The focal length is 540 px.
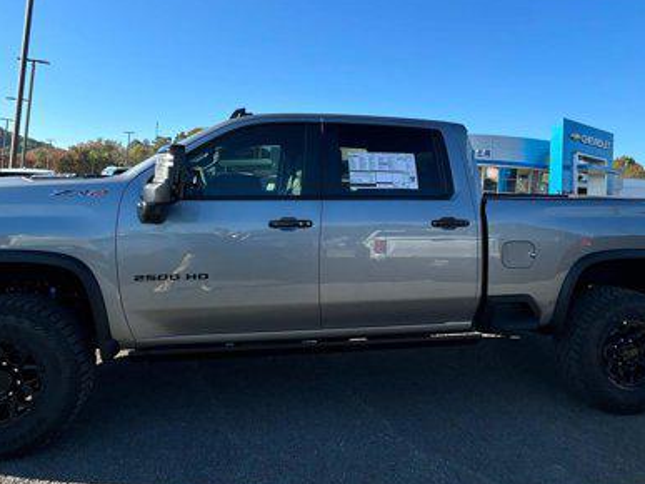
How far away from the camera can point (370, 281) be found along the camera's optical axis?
11.2 ft

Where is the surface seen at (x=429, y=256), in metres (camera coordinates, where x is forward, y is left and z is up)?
(3.47, -0.68, -0.08)

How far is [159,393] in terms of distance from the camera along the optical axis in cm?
396

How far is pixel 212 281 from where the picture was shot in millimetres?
3222

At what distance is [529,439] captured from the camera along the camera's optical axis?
3.40 metres

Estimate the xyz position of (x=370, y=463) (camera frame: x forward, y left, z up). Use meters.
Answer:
(3.09, -0.26, -1.18)

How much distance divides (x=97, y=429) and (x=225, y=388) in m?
0.95

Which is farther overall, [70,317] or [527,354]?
[527,354]

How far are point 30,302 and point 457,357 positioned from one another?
11.3ft

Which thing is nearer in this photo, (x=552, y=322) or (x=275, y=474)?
(x=275, y=474)

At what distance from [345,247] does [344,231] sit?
0.10 meters

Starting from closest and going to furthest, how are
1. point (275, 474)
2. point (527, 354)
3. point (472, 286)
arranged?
point (275, 474) → point (472, 286) → point (527, 354)

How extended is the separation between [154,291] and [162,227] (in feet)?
1.22

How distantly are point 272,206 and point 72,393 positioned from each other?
151cm

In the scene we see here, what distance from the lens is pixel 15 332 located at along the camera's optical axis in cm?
299

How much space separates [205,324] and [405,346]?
1.30 meters

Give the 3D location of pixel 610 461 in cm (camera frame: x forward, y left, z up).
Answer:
(318, -159, -119)

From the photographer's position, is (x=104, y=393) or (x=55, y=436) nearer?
(x=55, y=436)

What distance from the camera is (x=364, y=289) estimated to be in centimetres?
343

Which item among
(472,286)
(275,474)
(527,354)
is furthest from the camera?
(527,354)

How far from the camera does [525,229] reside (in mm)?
3626

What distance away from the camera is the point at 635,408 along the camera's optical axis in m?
3.76

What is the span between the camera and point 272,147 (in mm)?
3505
